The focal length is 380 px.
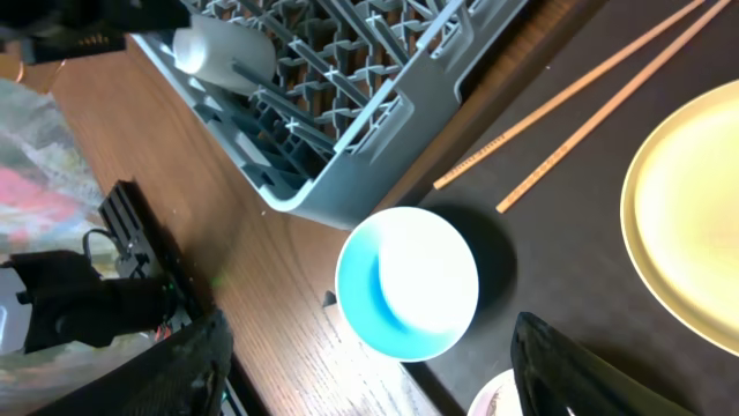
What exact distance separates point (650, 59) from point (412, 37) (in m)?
0.20

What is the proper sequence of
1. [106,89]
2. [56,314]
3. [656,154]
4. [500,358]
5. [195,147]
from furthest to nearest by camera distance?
[106,89] → [195,147] → [56,314] → [500,358] → [656,154]

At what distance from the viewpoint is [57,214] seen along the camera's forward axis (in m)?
0.81

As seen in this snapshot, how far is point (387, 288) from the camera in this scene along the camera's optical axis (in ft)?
1.14

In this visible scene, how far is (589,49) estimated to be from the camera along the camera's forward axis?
11.90 inches

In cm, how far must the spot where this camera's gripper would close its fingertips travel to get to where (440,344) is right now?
21.0

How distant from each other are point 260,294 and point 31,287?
0.659ft

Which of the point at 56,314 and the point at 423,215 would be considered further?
the point at 56,314

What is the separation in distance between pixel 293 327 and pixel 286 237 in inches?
3.77

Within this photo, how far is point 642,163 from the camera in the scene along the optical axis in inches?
10.50

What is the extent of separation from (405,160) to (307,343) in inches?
8.28

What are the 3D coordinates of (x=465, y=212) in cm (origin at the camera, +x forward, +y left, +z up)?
(32.8, -8.7, -0.5)

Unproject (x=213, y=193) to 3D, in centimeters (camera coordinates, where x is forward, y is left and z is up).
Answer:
(47.1, 19.3, 1.6)

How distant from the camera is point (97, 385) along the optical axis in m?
0.06

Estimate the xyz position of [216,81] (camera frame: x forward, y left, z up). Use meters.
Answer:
(0.399, 0.160, 0.133)

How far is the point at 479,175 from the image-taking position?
0.33 metres

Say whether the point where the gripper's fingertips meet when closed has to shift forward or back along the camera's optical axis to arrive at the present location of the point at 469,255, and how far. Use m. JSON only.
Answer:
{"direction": "forward", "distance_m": 0.180}

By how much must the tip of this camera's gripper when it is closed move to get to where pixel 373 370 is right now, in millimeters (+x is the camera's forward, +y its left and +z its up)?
(253, -7, -118)

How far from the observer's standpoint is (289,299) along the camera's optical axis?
1.313ft

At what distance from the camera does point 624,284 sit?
0.27m

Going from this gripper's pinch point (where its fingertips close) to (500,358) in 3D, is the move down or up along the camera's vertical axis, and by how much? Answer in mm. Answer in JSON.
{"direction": "down", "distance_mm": 87}

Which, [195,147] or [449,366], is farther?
[195,147]

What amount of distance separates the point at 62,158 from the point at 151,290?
57.6cm

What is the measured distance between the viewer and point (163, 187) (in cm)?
51.4

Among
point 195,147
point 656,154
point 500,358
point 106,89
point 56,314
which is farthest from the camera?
point 106,89

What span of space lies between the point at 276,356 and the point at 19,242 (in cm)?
72.5

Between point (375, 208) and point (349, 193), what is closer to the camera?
point (349, 193)
